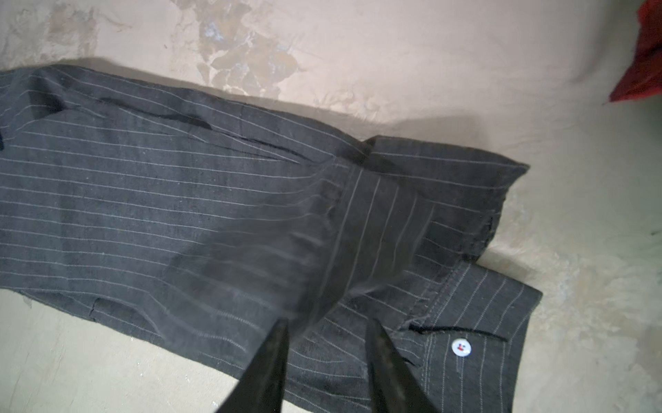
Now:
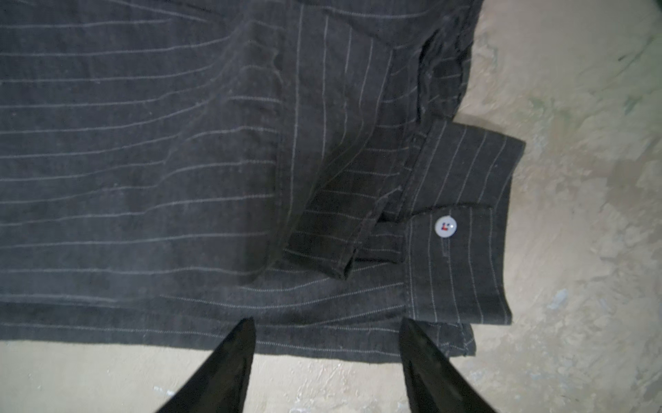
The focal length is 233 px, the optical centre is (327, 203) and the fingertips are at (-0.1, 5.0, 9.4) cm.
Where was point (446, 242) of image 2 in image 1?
[461, 360]
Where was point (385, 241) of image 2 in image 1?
[408, 344]
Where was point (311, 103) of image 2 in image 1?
[347, 248]
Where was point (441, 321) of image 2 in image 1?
out of view
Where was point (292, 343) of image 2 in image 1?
[321, 405]
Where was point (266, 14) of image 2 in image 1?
[333, 175]
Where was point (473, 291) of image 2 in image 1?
[480, 412]
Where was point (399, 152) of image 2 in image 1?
[432, 283]
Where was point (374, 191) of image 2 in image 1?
[406, 308]
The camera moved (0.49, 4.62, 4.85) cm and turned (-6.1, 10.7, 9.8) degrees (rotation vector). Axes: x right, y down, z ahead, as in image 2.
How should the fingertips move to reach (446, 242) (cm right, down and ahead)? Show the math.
In image 1: (461, 360)
Lens distortion: small, but non-square pixels can throw off triangulation
Estimated depth ≈ 13.1 cm
Right of the camera ≈ 6.7 cm
Down from the camera ≈ 2.0 cm
From the fingertips = (right, down, depth) − fingertips = (6.7, 2.0, 13.1) − (-0.1, 5.0, 9.4) = (6.8, -3.0, 3.7) cm
Would closing now pinch that exact spot? no
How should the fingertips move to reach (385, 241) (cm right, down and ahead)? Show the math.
In image 1: (408, 344)
Lens distortion: small, but non-square pixels can throw off triangulation
Estimated depth ≈ 13.2 cm
Right of the camera ≈ 3.3 cm
Down from the camera ≈ 2.0 cm
From the fingertips = (right, down, depth) − fingertips = (3.3, 2.0, 13.2) − (-0.1, 5.0, 9.4) = (3.4, -3.0, 3.8) cm
Would closing now pinch that exact spot? no
